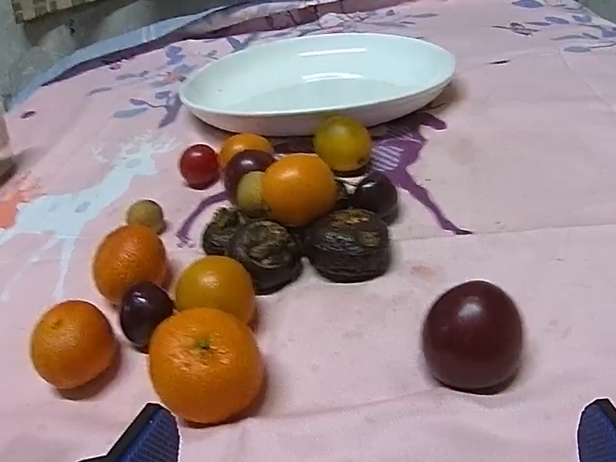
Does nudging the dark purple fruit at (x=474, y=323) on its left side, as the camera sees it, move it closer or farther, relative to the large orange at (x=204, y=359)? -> farther
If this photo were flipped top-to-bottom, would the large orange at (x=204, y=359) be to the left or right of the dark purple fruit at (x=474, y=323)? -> left
